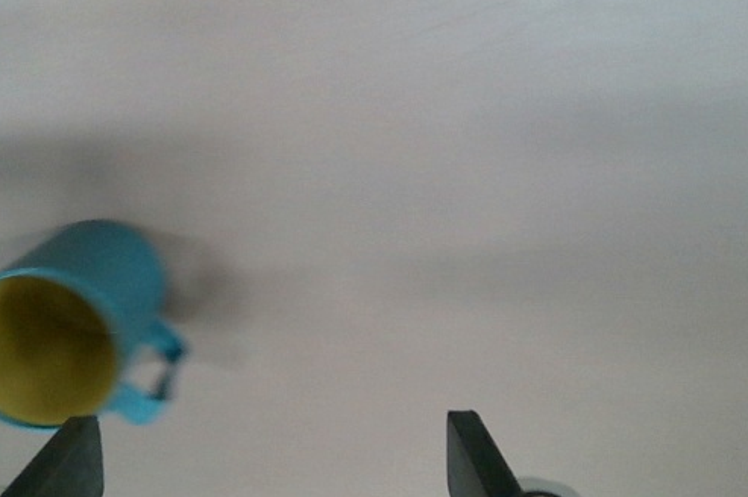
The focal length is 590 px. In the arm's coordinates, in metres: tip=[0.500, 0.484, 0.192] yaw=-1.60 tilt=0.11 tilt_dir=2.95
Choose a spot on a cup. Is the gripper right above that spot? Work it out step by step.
Cup: at (53, 321)
Going straight down, the gripper lands at: (299, 239)
Offset right in the picture ≈ -0.143 m
Offset up in the picture ≈ -0.043 m
Picture right, in the arm's axes = (cos(yaw), sin(yaw)) = (cos(-1.60), sin(-1.60)) = (-0.029, -1.000)
Picture up, in the arm's axes = (-sin(yaw), cos(yaw)) = (1.000, -0.029)
Move = offset right × picture right + offset up × picture up = -0.143 × (-0.029, -1.000) + (-0.043) × (1.000, -0.029) = (-0.039, 0.144) m
Goal = tip + move = (0.500, 0.484) + (-0.039, 0.144) = (0.461, 0.628) m
Length of the move = √((-0.039)² + 0.144²) = 0.149 m
Lined up (within 0.02 m)? 0.149 ≥ 0.02, so no
